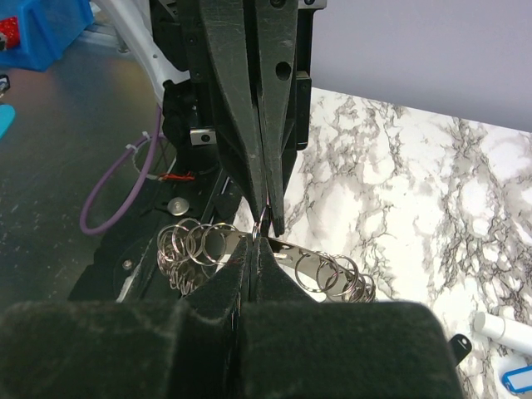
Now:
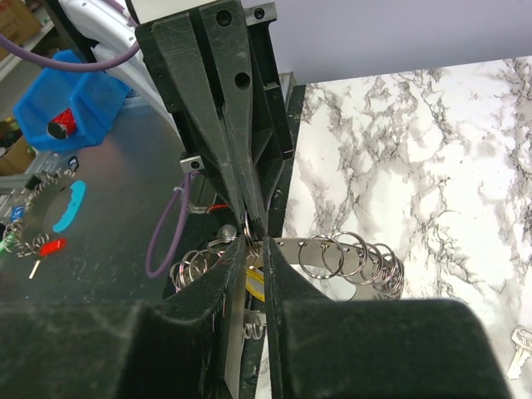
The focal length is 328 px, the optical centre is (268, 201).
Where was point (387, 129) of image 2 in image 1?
[349, 147]
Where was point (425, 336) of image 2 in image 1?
on the gripper
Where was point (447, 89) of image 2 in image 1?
[405, 127]
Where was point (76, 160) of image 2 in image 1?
[6, 80]
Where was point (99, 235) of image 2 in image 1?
[24, 174]
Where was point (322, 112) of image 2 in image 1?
hidden
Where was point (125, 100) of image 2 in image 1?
[83, 32]
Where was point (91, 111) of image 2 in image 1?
[42, 31]
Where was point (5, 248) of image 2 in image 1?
out of view
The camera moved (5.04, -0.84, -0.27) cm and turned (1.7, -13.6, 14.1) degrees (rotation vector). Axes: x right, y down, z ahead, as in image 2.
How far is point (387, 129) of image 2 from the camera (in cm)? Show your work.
Same point in image 1: (349, 147)
Lens distortion: small
With the camera's turn undone = (349, 147) rotated by (-1.7, 13.6, -14.1) degrees = (420, 123)
Parallax in x = 420 - 387 = 33 px
Pixels from centre = 420 - 268 = 152 px
Depth = (focal length * move right - pixels from centre * move ahead) / parallax = (328 * 5.04 - 152 * (-0.27)) / 33 = (1653.12 - (-41.04)) / 33 = 1694.16 / 33 = 51.3 cm
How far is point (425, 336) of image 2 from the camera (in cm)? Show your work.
Same point in image 1: it moves with the camera, so can't triangulate
Depth: about 3.2 cm
